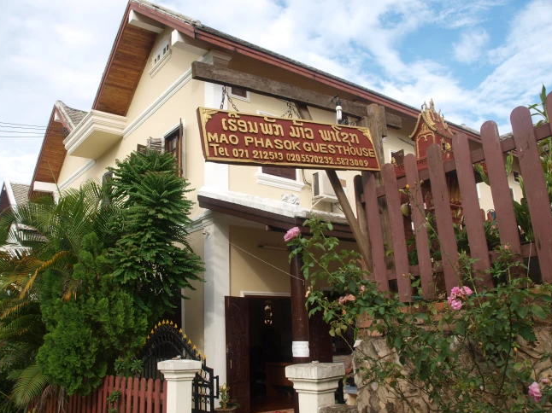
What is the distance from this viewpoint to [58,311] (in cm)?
676

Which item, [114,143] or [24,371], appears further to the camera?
[114,143]

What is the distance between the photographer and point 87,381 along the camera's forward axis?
260 inches

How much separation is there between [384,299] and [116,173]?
570cm

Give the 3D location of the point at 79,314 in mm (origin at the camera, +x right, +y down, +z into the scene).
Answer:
(-2657, 1464, 6642)

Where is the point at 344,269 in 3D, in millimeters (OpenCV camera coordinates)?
(481, 440, 3491)

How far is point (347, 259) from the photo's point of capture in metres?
8.77

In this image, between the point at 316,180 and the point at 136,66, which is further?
the point at 136,66

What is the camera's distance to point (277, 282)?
9638 mm

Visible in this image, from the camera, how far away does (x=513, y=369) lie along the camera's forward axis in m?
2.91

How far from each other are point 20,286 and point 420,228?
22.0ft

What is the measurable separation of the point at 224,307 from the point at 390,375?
5.59 m

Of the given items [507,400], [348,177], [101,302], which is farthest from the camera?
[348,177]

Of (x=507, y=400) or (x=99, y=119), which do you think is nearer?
(x=507, y=400)

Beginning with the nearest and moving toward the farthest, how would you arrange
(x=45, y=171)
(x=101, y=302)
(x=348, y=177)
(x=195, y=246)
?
(x=101, y=302)
(x=195, y=246)
(x=348, y=177)
(x=45, y=171)

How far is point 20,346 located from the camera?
790cm

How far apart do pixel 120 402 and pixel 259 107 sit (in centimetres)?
634

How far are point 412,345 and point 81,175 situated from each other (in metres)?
14.4

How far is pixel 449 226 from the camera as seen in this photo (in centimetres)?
387

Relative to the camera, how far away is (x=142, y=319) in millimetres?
6890

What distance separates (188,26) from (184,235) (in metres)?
3.96

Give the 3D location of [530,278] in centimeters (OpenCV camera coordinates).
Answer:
(172, 49, 341)

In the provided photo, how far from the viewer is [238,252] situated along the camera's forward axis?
924 centimetres
